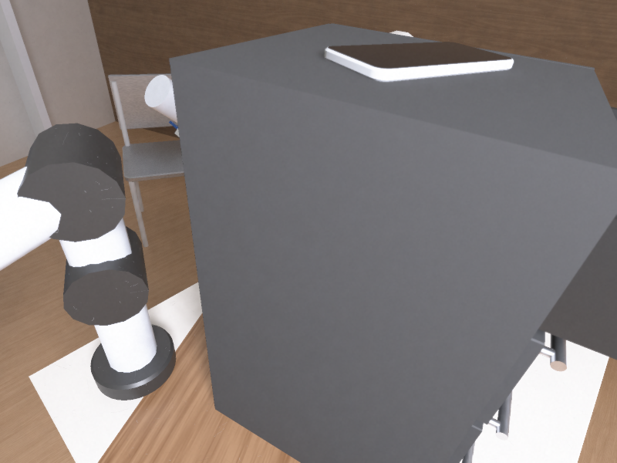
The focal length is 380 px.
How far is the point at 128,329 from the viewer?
481mm

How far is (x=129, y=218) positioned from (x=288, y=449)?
7.368ft

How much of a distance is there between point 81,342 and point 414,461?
1.72m

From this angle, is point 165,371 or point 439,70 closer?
point 439,70

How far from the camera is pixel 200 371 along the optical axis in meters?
0.57

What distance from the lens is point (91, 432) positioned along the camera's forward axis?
1.619ft

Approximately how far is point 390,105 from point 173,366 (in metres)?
0.51

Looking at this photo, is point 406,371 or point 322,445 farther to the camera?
point 322,445

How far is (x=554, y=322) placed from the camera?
0.761 ft

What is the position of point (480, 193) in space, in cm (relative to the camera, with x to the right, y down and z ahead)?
(9.2, -2.1, 20.3)

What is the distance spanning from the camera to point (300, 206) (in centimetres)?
26.8

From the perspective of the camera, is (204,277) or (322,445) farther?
(322,445)

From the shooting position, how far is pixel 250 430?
0.51m

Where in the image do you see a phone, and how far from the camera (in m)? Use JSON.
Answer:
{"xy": [416, 60], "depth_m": 0.281}

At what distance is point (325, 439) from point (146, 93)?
3.106 feet

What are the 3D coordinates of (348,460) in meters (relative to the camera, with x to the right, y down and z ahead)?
(0.044, 0.255, 0.421)

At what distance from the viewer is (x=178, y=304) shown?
67.7 centimetres

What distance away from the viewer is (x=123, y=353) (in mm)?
502
